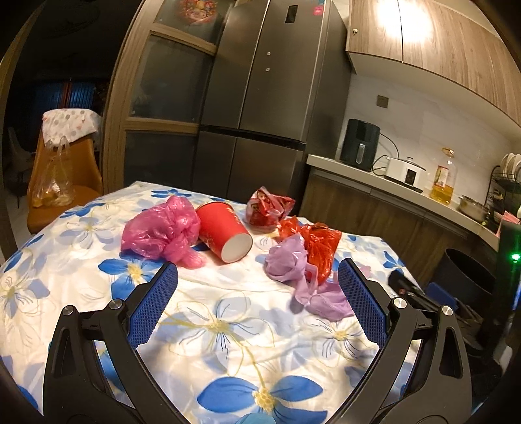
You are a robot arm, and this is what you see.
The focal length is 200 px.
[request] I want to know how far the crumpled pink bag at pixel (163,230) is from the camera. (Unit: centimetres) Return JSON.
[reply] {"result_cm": 22.2}
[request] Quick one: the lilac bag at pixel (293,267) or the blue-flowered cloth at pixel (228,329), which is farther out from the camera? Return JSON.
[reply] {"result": "lilac bag"}
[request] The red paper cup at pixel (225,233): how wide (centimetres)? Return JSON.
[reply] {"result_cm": 6.0}
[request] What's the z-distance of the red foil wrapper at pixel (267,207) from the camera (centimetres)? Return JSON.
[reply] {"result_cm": 35.6}
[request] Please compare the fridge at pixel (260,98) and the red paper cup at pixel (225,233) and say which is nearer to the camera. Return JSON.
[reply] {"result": "red paper cup"}
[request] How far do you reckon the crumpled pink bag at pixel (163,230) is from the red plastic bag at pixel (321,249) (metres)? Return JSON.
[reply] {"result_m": 0.220}
